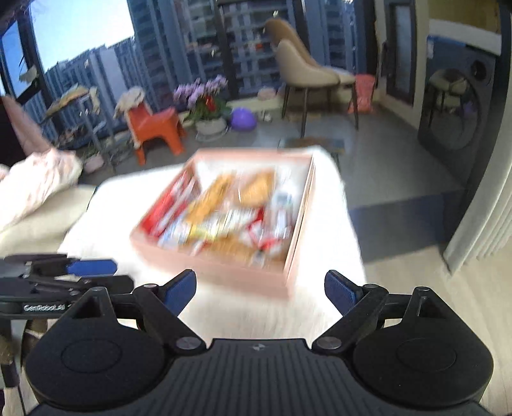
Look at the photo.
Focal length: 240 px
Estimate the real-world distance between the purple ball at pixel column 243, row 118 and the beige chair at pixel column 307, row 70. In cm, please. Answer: 66.6
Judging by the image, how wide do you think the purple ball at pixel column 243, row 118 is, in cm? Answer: 20.5
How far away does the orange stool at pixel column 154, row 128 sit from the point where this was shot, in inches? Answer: 63.8
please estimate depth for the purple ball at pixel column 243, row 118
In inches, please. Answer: 69.7
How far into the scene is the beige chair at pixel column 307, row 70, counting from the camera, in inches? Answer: 50.2
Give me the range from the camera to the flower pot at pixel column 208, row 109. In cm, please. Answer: 172.5
